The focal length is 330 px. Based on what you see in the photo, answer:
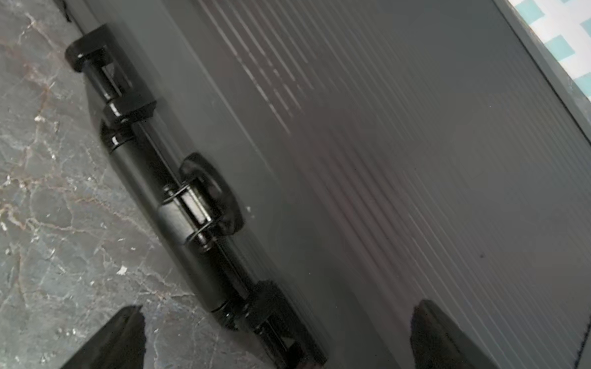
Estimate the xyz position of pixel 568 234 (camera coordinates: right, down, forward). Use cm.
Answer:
(13.8, 2.2, 18.5)

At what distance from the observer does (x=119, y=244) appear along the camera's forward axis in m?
0.176

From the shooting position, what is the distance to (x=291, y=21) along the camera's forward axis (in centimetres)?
13.2

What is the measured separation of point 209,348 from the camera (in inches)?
7.44

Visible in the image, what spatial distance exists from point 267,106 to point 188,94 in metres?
0.028

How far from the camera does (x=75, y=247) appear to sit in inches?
6.59

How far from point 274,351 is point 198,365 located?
66mm

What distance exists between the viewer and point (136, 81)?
0.127 metres

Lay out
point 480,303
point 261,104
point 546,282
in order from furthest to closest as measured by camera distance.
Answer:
point 546,282 → point 480,303 → point 261,104

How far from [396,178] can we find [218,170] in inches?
2.87

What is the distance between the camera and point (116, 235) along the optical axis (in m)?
0.176

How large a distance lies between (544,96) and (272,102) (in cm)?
17.7

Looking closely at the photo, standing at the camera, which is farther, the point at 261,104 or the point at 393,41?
the point at 393,41

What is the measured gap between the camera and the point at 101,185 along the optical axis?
6.94 inches

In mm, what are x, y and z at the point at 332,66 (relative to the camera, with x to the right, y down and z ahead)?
(15, -47, 138)

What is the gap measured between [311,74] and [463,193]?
0.281 feet

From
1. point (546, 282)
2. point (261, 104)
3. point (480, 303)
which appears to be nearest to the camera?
point (261, 104)

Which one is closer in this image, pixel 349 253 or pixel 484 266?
pixel 349 253

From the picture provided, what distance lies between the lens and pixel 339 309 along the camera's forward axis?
4.89 inches

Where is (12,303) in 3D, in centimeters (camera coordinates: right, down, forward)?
(-13.2, 5.1, 15.3)

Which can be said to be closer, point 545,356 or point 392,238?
point 392,238

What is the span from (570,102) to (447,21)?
98mm

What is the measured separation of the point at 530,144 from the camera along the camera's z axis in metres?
0.188
